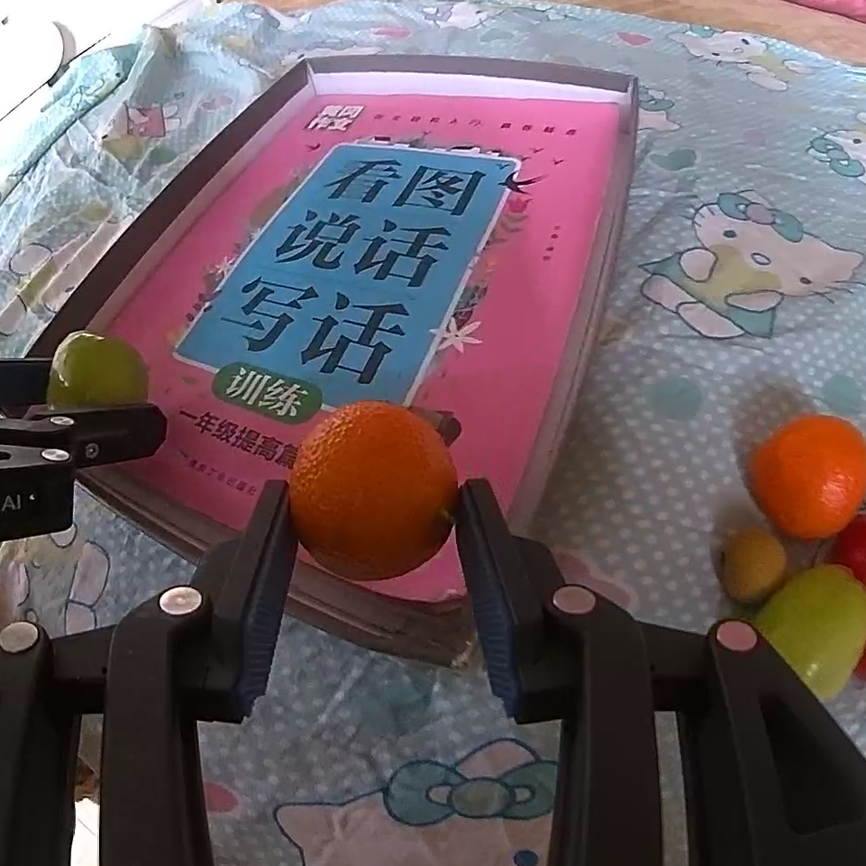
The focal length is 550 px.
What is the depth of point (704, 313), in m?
0.201
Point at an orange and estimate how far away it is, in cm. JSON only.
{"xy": [373, 489], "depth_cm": 10.4}
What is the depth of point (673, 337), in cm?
19.7
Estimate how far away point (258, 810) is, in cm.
12.9
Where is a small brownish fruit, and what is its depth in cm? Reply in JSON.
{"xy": [753, 563], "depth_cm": 13.2}
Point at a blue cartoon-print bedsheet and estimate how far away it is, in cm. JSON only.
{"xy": [836, 192], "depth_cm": 22.7}
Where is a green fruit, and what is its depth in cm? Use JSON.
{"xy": [817, 624], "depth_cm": 10.5}
